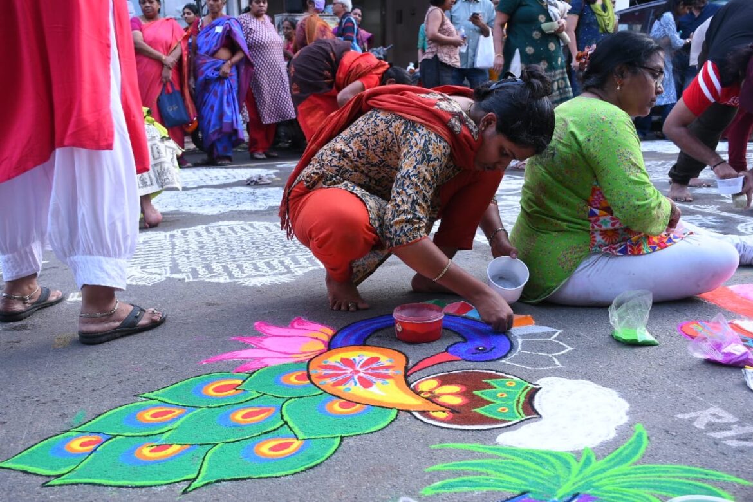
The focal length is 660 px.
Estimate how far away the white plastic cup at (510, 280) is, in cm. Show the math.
Endpoints: (508, 256), (508, 303)
Real span ≈ 16.9 cm
Span in pixels = 303 − 256 = 47 px
Depth = focal length × real span ÷ span in pixels = 660 × 16.9 ÷ 47 = 237.3 cm
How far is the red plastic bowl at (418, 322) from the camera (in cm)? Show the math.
Endpoints: (392, 315), (444, 315)
Real span ≈ 16.0 cm
Span in pixels = 444 − 392 = 52 px
Depth = focal length × real span ÷ span in pixels = 660 × 16.0 ÷ 52 = 203.1 cm
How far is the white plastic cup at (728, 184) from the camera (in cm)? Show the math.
Endpoints: (717, 187), (743, 183)
Real span ≈ 12.7 cm
Span in pixels = √((743 − 717)² + (187 − 183)²) = 26 px
Depth = focal length × real span ÷ span in pixels = 660 × 12.7 ÷ 26 = 322.4 cm
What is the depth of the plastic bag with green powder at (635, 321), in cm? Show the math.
Endpoints: (634, 290), (634, 345)
Real span ≈ 16.7 cm
Span in pixels = 345 − 290 = 55 px
Depth = focal length × real span ÷ span in pixels = 660 × 16.7 ÷ 55 = 200.4 cm
